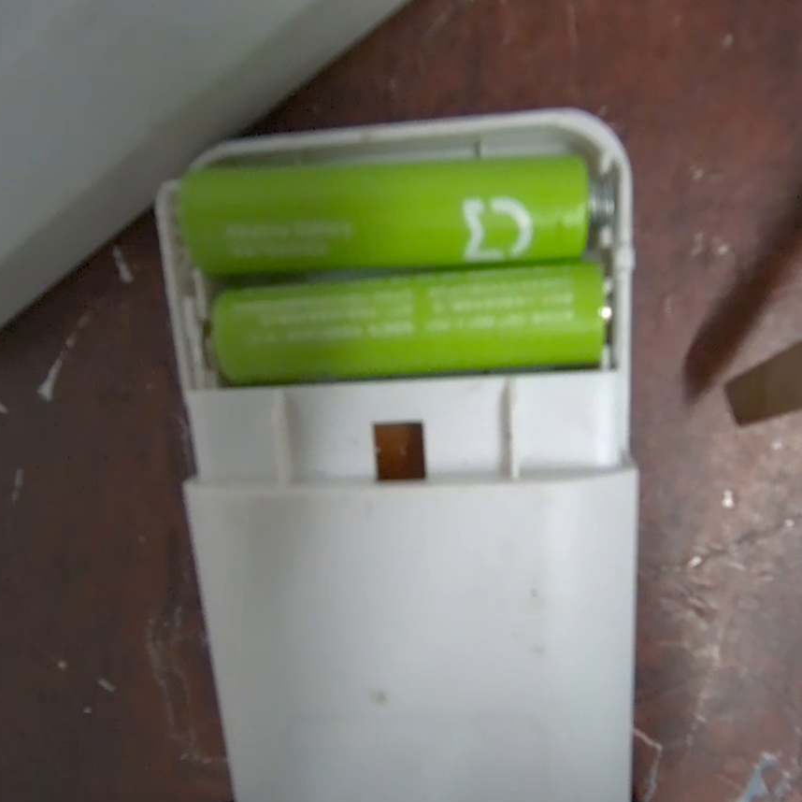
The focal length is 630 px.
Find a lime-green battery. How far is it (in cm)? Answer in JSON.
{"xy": [422, 324], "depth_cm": 6.7}
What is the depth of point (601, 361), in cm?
6.9
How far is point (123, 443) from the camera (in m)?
0.09
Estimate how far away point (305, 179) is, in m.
0.07
